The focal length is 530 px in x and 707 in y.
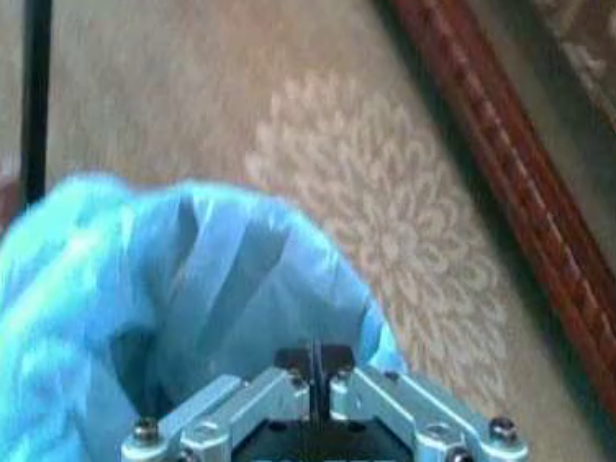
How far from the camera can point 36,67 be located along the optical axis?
0.39m

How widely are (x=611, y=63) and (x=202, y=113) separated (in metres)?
0.46

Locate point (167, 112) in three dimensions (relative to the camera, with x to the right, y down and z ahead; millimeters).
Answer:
(-163, -104, 608)

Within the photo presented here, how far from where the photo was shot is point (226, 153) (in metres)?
0.64

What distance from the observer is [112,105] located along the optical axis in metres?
0.57

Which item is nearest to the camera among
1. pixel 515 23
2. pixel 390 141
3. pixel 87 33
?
pixel 87 33

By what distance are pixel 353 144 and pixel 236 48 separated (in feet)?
0.64

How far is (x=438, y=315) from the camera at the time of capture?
2.454 feet

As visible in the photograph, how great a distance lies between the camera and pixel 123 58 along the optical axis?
23.65 inches

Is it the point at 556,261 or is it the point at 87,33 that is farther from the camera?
the point at 556,261

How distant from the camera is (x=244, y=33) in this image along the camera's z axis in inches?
28.88

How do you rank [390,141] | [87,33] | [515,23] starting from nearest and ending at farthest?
[87,33] → [515,23] → [390,141]

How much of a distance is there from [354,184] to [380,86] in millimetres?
184

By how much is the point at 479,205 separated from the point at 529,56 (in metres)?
0.23

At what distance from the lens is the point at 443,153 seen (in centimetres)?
89.3

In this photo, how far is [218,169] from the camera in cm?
62.4

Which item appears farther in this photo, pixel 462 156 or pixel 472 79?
pixel 462 156

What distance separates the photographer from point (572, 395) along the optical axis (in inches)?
33.47

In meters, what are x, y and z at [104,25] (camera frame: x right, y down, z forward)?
(-0.239, -0.181, 0.602)

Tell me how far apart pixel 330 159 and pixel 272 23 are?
0.587ft

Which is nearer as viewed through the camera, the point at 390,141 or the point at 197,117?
the point at 197,117

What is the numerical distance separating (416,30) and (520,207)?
0.25 metres

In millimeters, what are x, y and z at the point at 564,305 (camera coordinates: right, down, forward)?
(348, 75, 752)
